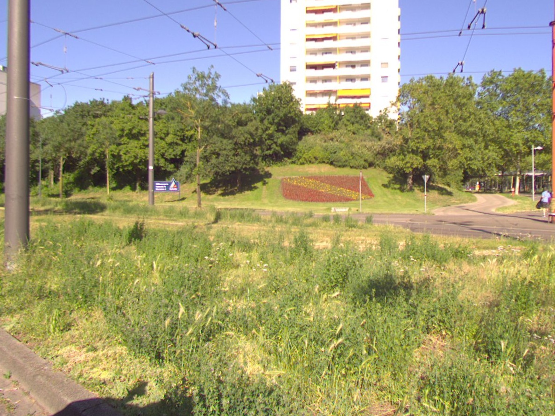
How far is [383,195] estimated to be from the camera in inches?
1793

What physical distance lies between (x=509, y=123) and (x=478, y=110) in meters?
7.80

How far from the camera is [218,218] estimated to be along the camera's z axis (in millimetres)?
20202

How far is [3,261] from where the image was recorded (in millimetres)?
7983

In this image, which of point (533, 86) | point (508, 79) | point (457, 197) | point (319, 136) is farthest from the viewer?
point (508, 79)

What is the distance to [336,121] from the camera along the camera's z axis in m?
61.0

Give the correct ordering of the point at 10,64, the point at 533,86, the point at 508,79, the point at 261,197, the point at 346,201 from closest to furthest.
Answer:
the point at 10,64
the point at 346,201
the point at 261,197
the point at 533,86
the point at 508,79

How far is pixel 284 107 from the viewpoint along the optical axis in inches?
2039

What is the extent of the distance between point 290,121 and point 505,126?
3703cm

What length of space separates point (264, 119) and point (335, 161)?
30.5 feet

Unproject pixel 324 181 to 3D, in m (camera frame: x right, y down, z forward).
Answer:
(4.99, -2.76, 48.98)

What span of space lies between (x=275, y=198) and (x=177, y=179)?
16339mm

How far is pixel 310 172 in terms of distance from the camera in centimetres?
5227

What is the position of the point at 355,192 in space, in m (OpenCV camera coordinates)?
(7.70, -1.48, 45.47)

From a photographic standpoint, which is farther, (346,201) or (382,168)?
(382,168)

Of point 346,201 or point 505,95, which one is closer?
point 346,201

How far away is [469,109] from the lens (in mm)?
70392

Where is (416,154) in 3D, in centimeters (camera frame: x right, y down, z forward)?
(1414, -530, 4618)

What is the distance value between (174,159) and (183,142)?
3.28 metres

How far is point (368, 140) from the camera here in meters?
57.7

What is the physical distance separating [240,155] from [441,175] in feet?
70.2

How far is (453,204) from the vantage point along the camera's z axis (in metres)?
45.7

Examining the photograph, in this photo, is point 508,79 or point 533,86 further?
point 508,79
